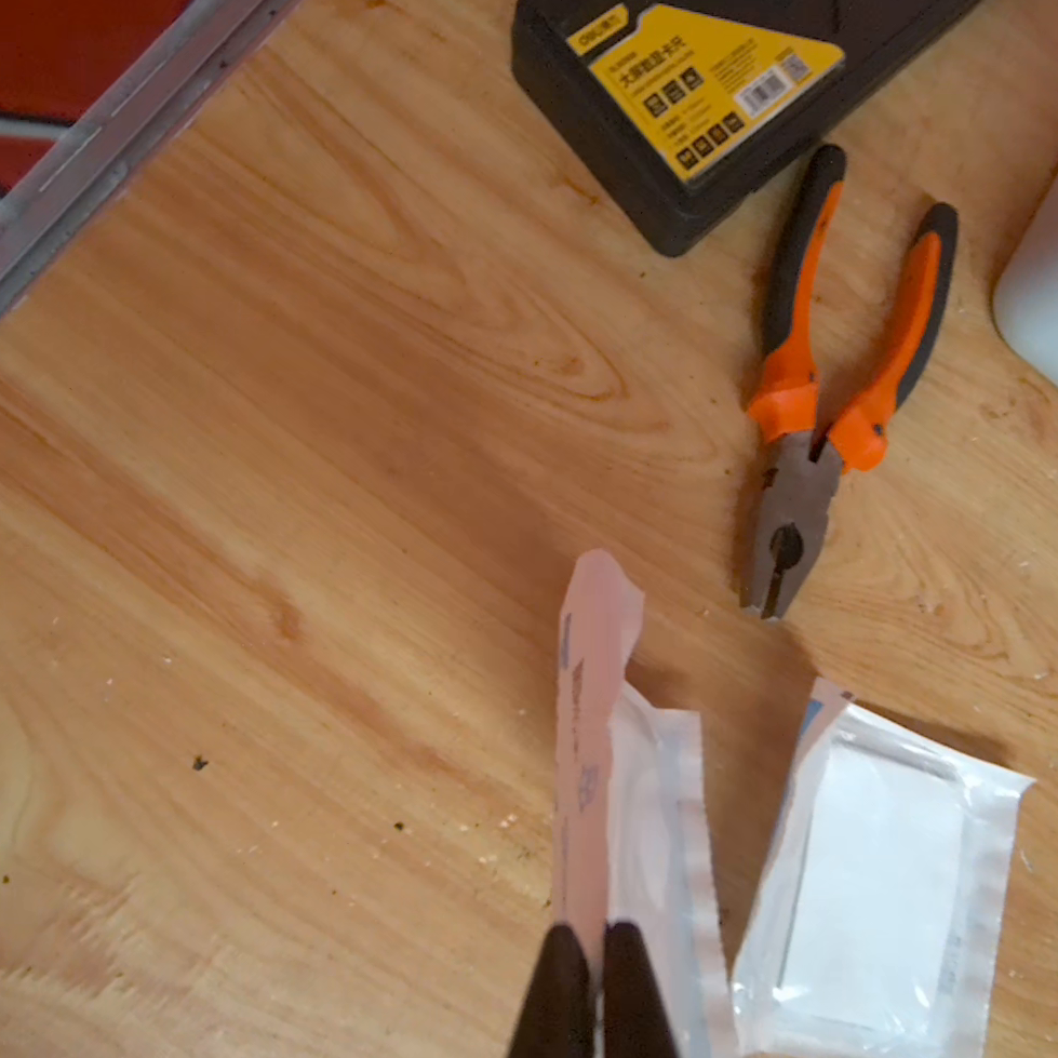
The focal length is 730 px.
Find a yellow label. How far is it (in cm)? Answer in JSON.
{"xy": [698, 76], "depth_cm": 23.7}
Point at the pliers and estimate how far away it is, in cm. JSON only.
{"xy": [806, 458], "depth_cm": 23.2}
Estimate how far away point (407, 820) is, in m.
0.21
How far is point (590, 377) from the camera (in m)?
0.24
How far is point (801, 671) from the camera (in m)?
0.24
